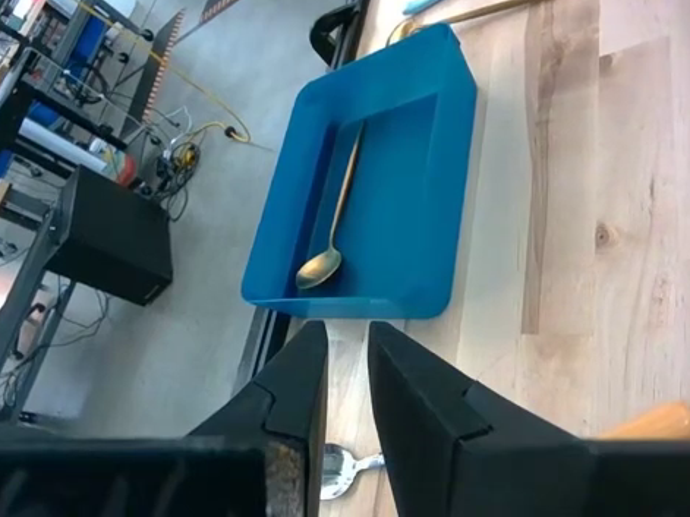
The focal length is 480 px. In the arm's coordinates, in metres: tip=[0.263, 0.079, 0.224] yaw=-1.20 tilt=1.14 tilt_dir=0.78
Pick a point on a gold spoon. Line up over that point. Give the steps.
Gold spoon: pixel (320, 268)
Where the gripper would land: (612, 488)
Gap right in the picture: about -0.170 m
Gap up in the picture: about 0.206 m
Picture right, in the arm's axes = (cos(yaw), sin(yaw)) = (cos(-1.20), sin(-1.20)) = (0.362, -0.932)
Picture up, in the arm's axes = (-sin(yaw), cos(yaw)) = (0.932, 0.362)
Move = gap right * picture right + gap up * picture up = -0.170 * (0.362, -0.932) + 0.206 * (0.932, 0.362) = (0.130, 0.233) m
New position = tip + move = (0.263, 0.079) + (0.130, 0.233) = (0.393, 0.312) m
Length of the move = sqrt(0.130^2 + 0.233^2) = 0.267 m
Lined up already (within 0.02 m)? 0.267 >= 0.02, so no
